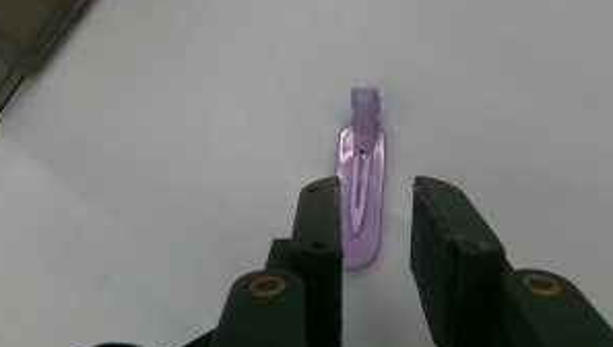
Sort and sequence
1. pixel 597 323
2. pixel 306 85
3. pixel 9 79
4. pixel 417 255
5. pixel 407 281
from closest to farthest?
pixel 597 323
pixel 417 255
pixel 407 281
pixel 306 85
pixel 9 79

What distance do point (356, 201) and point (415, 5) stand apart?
70 millimetres

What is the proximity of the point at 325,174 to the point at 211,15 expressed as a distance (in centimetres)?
7.5

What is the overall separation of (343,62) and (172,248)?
83 millimetres

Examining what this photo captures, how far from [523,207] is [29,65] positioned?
0.582 ft

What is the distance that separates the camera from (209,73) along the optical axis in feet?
0.53

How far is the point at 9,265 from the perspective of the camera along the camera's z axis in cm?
15.9

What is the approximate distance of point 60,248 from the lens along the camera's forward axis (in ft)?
0.51

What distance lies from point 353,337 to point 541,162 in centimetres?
7.6

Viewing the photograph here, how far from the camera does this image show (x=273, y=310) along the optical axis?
0.07 m

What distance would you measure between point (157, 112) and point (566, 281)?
13.8 cm

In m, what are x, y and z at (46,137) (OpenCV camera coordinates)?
(-0.093, -0.013, 0.170)

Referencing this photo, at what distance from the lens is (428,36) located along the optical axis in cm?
14.7

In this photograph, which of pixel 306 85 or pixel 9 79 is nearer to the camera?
pixel 306 85

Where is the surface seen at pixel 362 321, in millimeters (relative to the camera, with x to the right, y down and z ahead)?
(16, 43, 128)

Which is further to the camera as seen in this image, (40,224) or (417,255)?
(40,224)

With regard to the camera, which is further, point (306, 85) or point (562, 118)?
point (306, 85)

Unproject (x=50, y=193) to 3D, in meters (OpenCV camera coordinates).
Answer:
(-0.089, 0.007, 0.163)

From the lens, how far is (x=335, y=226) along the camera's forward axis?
0.08m

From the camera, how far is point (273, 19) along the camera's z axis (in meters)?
0.16

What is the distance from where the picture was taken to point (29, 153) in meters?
0.17

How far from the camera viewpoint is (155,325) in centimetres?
14.2

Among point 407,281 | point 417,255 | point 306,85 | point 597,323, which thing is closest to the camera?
point 597,323
